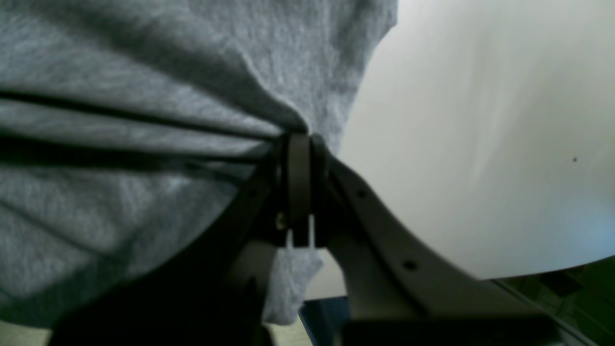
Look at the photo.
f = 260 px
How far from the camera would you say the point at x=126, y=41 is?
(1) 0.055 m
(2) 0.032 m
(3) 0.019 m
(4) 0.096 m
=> (4)
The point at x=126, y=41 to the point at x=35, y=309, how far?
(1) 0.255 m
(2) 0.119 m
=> (2)
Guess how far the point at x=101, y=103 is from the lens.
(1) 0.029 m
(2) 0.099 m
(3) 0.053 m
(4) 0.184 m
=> (2)
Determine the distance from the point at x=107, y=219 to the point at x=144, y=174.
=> 0.025 m
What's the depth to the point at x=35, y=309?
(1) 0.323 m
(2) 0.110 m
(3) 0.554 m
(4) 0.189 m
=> (2)
